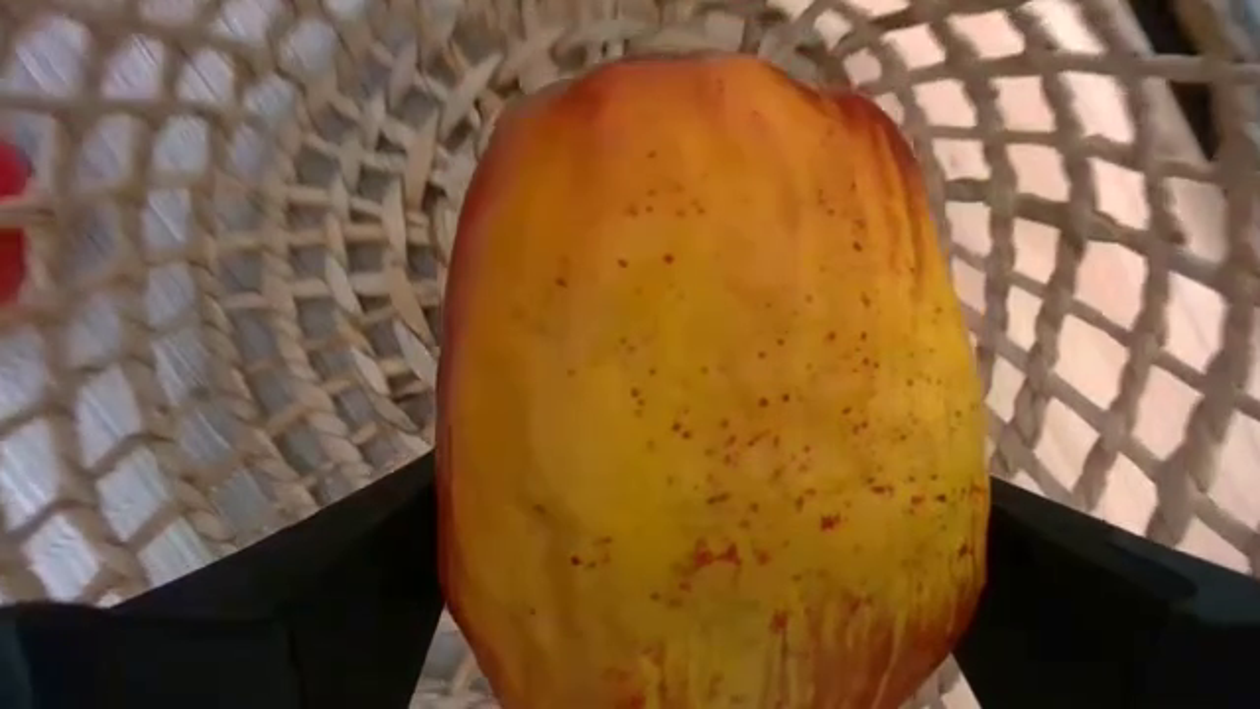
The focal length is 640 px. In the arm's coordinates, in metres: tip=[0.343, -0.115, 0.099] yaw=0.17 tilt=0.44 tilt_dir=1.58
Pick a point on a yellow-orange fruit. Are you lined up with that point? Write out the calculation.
Yellow-orange fruit: pixel (709, 375)
Spot straight below the gripper: (689, 466)
Error right in the image: about -0.006 m, after correcting for the viewing angle (in raw pixels, the point is right of the landing spot)
Error up in the image: about 0.013 m
Image right, in the arm's axes = (cos(yaw), sin(yaw)) = (cos(0.17), sin(0.17)) = (0.986, 0.169)
Image up, in the arm's axes = (-sin(yaw), cos(yaw)) = (-0.169, 0.986)
Move = error right * image right + error up * image up = -0.006 * (0.986, 0.169) + 0.013 * (-0.169, 0.986) = (-0.008, 0.012) m
Goal = tip + move = (0.343, -0.115) + (-0.008, 0.012) = (0.335, -0.103) m
Length of the move = sqrt((-0.008)^2 + 0.012^2) = 0.014 m
Lined up (within 0.02 m)? 0.014 < 0.02, so yes
